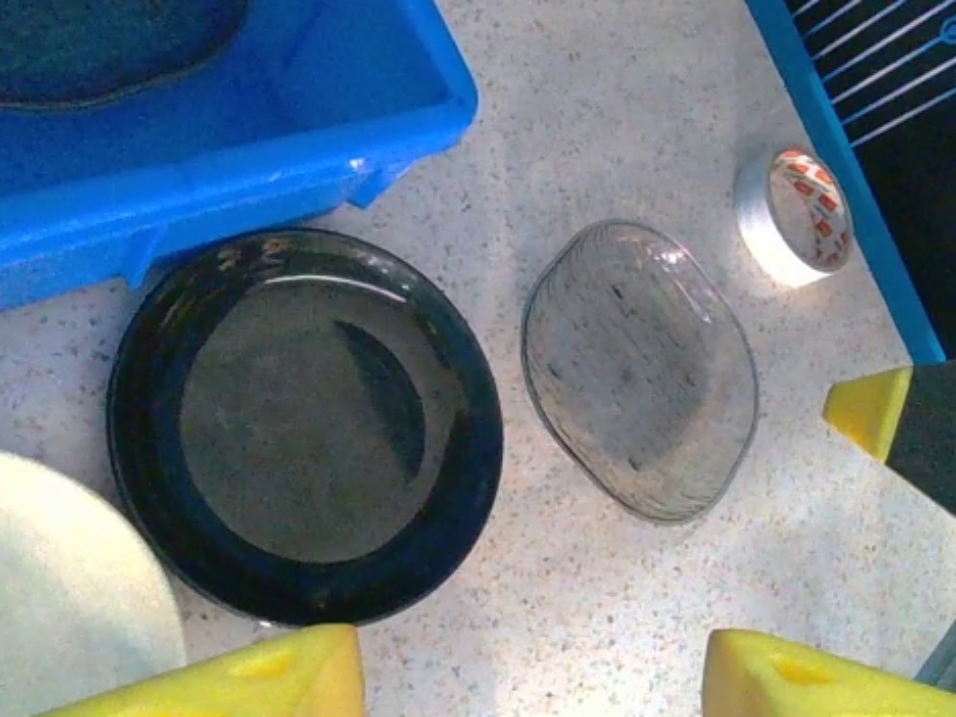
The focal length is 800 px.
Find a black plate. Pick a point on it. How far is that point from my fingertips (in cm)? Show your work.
Where the fingertips would meet: at (531, 671), depth ≈ 9.3 cm
Black plate: at (305, 419), depth ≈ 30.3 cm
Forward = object depth - fingertip depth = 30.3 - 9.3 = 21.0 cm
Right of the fingertips ≈ -8.3 cm
Down from the fingertips ≈ -1.9 cm
Total distance = √(forward² + right² + down²) = √(21.0² + (-8.3)² + (-1.9)²) = 22.7 cm
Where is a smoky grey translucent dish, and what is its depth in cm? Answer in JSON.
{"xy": [636, 358], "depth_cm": 41.5}
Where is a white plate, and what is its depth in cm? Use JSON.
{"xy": [19, 603], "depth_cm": 24.1}
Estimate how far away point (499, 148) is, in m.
0.399
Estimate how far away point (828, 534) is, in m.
0.469
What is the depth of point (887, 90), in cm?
58.2
